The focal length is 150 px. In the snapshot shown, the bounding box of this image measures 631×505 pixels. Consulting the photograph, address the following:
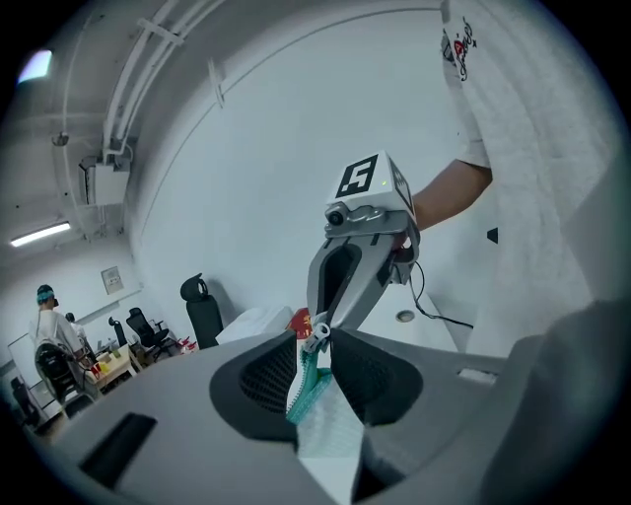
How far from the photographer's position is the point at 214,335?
0.784 m

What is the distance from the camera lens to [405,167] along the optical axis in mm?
448

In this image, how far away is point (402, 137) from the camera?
41.7 cm

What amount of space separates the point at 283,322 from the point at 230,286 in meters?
0.489

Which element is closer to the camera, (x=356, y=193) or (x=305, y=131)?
(x=356, y=193)

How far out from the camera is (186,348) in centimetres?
122.0

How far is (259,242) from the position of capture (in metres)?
0.742

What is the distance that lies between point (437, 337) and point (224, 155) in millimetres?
1228

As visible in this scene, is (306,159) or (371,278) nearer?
(371,278)

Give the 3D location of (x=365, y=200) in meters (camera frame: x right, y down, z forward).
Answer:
(0.053, -0.058, 0.147)

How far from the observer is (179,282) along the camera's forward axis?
1.262m

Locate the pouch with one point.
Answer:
(327, 435)

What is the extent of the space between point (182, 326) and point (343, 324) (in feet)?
8.876

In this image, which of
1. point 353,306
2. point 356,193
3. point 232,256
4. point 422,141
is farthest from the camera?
point 232,256

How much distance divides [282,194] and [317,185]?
0.168 metres

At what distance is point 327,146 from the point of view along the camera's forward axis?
514 mm

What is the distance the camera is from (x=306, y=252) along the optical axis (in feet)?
2.204

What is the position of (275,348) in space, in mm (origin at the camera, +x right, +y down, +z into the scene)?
(-22, 51, 73)
